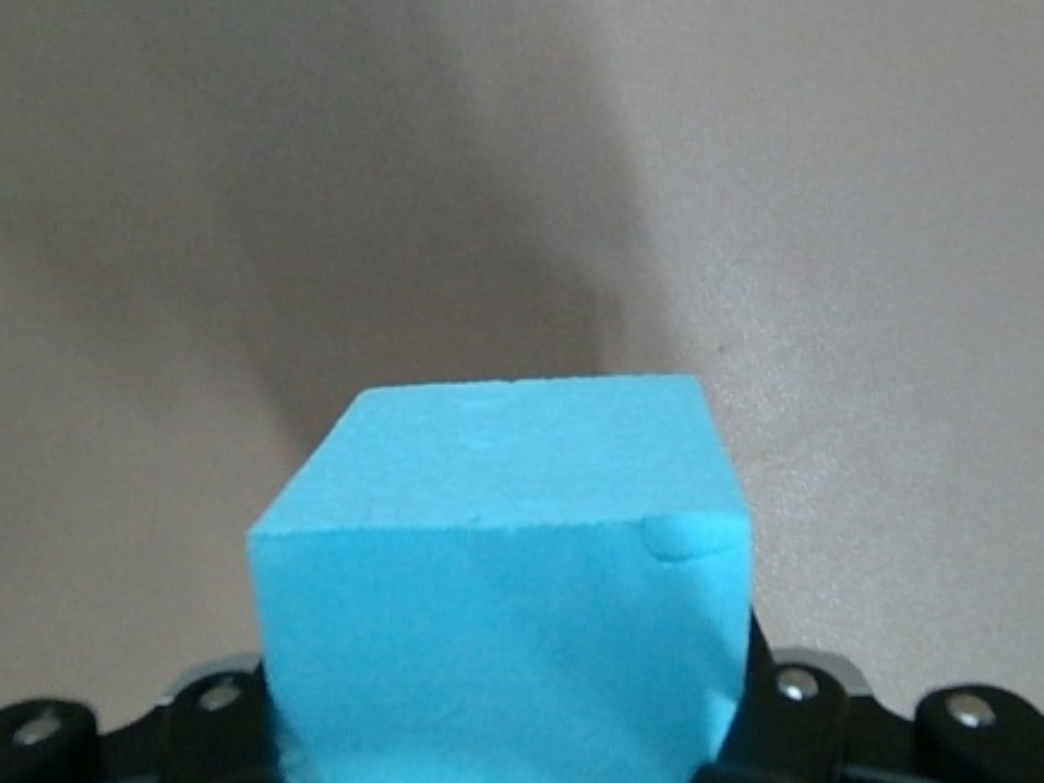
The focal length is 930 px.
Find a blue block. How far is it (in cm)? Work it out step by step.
Position in the image: (505, 568)
Endpoints: (258, 601), (750, 601)
Size in pixels = 750 - 258 = 492 px
Physical size ≈ 5.8 cm
Distance from the camera = focal length × physical size / size in pixels = 930 × 5.8 / 492 = 11.0 cm
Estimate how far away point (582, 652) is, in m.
0.110
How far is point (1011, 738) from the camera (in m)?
0.100
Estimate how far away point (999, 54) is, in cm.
21.0
